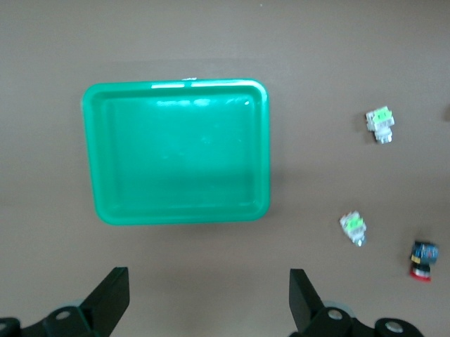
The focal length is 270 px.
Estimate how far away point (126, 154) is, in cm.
53.0
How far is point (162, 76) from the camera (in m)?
0.501
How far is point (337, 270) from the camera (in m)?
0.595
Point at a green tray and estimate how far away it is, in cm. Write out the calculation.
Position in the image: (91, 140)
Opposite edges: (88, 156), (269, 148)
Size in pixels = sqrt((269 - 88)^2 + (156 - 148)^2) = 181 px
Physical size: about 33.6 cm
Depth = focal length * physical size / size in pixels = 270 * 33.6 / 181 = 50.1 cm
